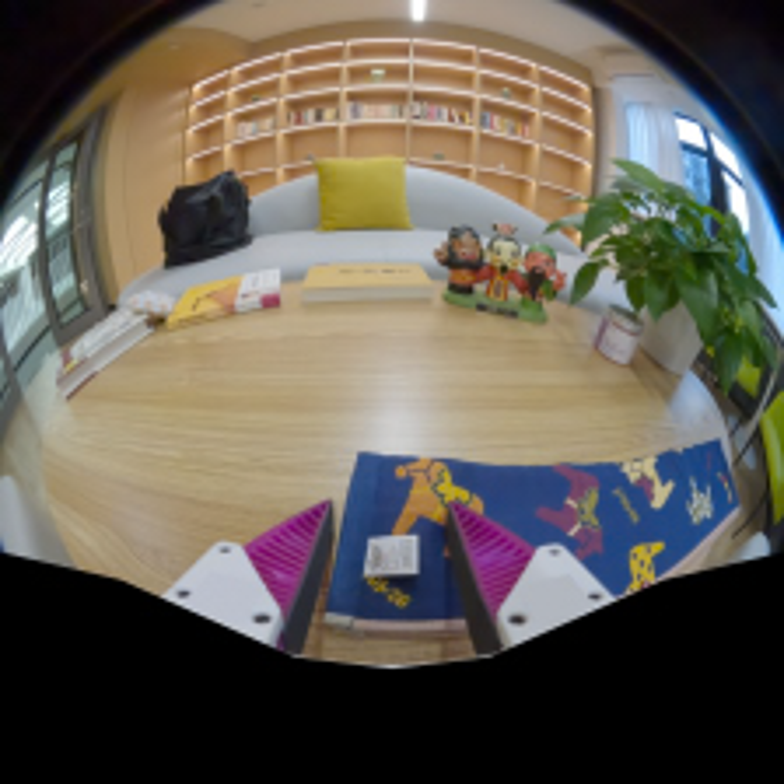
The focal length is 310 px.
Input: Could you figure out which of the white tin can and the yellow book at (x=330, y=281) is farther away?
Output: the yellow book
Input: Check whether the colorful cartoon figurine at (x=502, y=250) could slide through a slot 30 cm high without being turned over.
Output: yep
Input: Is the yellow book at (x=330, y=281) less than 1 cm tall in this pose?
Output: nope
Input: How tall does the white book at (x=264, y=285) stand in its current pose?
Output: 1.9 cm
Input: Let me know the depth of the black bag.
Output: 80.9 cm
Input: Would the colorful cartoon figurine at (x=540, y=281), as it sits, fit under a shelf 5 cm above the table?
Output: nope
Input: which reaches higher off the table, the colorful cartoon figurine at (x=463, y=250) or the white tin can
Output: the colorful cartoon figurine
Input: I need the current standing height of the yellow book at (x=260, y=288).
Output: 1.9 cm
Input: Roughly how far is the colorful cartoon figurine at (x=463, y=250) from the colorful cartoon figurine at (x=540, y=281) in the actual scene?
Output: 12.9 cm
